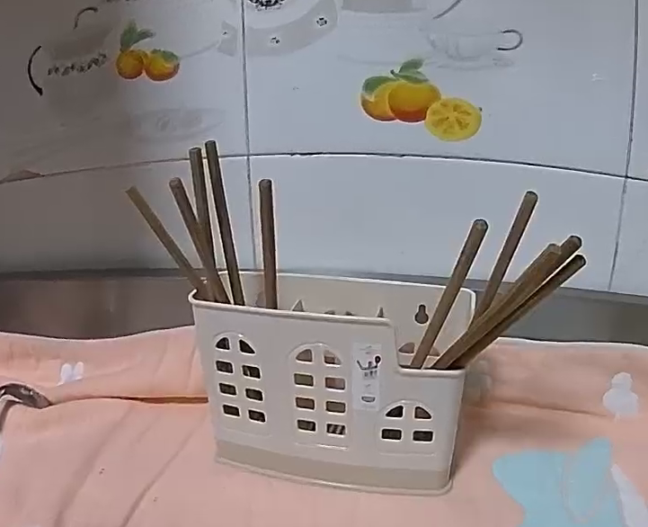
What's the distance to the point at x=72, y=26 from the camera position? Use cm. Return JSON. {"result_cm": 47.0}
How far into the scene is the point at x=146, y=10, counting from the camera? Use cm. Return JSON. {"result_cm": 45.6}
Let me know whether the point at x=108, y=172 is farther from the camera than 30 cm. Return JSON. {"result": true}
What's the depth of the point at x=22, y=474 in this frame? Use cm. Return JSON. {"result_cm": 39.9}
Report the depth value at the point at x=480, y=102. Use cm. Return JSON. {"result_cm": 43.6}
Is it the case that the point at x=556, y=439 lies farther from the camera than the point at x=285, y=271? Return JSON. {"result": false}
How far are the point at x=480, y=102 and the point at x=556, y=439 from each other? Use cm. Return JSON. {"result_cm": 29.5}
